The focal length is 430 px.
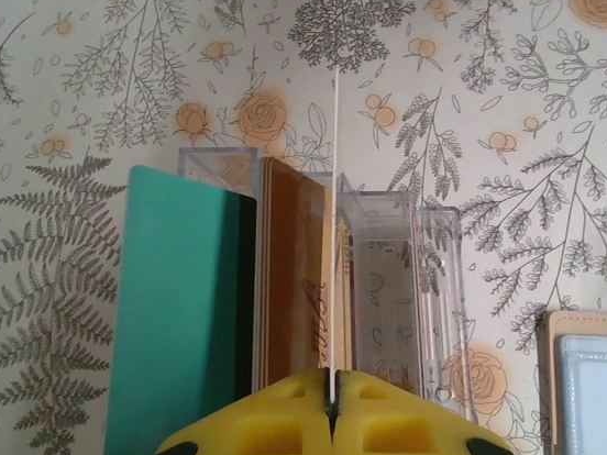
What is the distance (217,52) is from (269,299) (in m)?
0.19

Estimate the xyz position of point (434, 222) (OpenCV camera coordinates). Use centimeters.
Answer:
(6.6, -0.2, 21.2)

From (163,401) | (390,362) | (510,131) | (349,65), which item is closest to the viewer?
(163,401)

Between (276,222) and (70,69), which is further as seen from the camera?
(70,69)

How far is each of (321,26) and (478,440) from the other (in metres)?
0.24

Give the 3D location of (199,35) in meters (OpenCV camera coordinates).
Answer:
(-0.061, -0.113, 0.256)

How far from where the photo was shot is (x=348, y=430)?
0.07 m

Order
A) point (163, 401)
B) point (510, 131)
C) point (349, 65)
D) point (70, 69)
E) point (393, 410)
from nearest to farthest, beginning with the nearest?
point (393, 410) → point (163, 401) → point (510, 131) → point (349, 65) → point (70, 69)

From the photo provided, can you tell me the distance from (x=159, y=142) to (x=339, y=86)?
104mm

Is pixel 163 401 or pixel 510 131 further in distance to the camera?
pixel 510 131

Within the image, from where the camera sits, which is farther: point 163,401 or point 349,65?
point 349,65

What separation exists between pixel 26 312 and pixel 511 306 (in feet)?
0.80

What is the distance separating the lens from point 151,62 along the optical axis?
0.838 ft

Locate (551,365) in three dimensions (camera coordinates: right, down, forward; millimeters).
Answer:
(112, 62, 185)

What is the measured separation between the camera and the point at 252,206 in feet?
0.46

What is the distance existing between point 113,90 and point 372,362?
0.21 m

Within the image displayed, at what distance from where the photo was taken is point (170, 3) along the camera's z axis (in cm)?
26.5

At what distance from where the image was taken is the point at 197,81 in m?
0.25

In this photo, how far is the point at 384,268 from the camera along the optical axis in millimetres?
208

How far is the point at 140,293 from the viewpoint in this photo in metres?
0.11

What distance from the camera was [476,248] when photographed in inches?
8.12

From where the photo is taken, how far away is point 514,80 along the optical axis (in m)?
0.23
